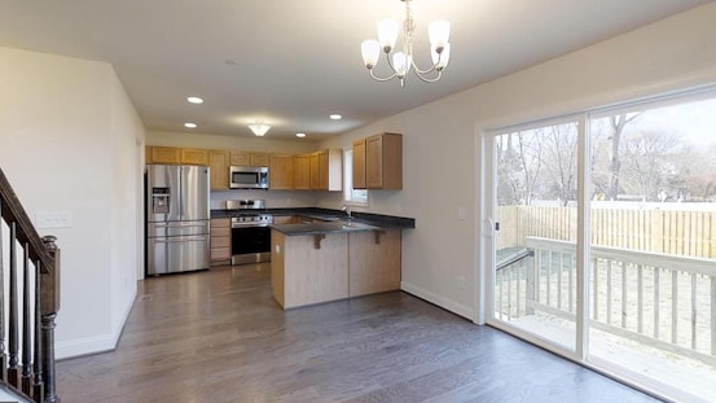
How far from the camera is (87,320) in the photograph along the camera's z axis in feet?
9.66

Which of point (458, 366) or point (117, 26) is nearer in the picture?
point (117, 26)

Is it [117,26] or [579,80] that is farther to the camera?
[579,80]

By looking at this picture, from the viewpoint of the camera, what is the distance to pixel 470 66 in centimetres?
301

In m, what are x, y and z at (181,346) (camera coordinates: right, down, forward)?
(-1.53, 1.26, 3.04)

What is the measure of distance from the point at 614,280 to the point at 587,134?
1176 millimetres

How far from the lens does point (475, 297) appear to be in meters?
3.62

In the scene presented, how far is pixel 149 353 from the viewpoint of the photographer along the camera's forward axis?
2.92 m

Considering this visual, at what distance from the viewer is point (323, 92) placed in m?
3.78

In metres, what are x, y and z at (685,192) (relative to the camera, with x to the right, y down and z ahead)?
(2.16, -0.06, 2.29)

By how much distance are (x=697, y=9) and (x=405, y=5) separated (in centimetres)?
174

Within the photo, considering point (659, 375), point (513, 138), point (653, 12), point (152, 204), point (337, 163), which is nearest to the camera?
point (653, 12)

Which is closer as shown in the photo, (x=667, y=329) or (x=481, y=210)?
(x=667, y=329)

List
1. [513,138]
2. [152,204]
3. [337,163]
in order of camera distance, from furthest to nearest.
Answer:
[337,163]
[152,204]
[513,138]

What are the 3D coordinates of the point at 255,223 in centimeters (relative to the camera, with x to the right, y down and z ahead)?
(-193, 41, 655)

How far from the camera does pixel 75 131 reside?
9.35ft

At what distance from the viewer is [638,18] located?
2175 mm

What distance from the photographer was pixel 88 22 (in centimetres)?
220

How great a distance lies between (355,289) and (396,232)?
0.96 meters

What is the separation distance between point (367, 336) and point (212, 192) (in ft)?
15.5

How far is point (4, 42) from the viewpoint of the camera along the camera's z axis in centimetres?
252

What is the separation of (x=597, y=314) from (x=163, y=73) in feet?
14.1

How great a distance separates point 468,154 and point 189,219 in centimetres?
449
